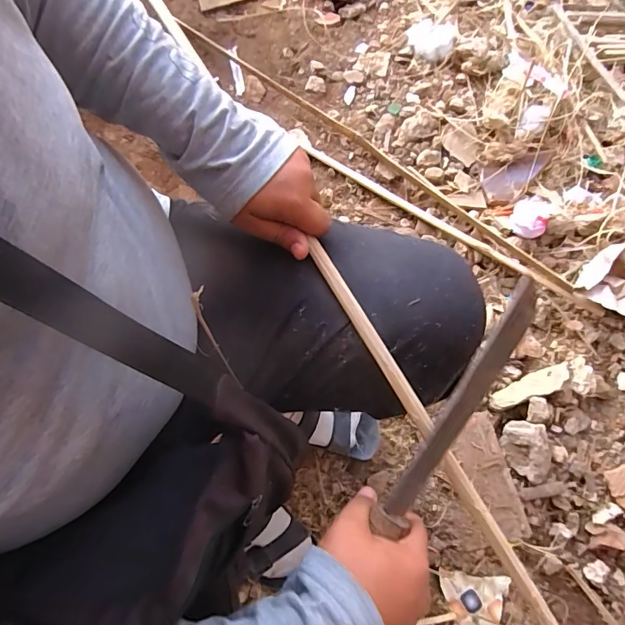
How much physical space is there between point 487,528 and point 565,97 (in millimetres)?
851

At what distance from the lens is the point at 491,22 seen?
3.050ft

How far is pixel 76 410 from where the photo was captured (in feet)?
0.878

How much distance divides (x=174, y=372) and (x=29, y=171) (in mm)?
123

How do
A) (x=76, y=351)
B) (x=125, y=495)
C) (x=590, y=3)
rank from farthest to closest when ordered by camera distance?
(x=590, y=3)
(x=125, y=495)
(x=76, y=351)

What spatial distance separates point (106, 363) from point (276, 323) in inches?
6.45

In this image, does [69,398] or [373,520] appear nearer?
[69,398]

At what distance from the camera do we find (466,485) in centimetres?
35.8

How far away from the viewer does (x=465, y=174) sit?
33.31 inches

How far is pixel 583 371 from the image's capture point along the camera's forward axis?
0.756 meters

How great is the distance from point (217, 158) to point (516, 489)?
0.690m

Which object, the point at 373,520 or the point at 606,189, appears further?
the point at 606,189

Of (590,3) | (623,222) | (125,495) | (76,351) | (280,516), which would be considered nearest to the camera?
(76,351)

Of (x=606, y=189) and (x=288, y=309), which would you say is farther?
(x=606, y=189)

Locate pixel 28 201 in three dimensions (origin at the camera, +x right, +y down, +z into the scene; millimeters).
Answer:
(-137, -53, 204)

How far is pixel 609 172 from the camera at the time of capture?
847mm

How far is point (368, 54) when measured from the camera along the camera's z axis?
0.900 metres

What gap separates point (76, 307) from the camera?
0.642 feet

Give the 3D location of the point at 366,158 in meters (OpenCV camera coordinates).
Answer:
(0.103, -0.299, 0.837)

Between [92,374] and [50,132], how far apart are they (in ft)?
0.458

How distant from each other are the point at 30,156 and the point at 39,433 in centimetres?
16.0

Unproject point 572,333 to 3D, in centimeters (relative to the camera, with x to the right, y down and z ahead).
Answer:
(46.2, 3.7, 78.4)

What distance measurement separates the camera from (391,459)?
0.732 metres
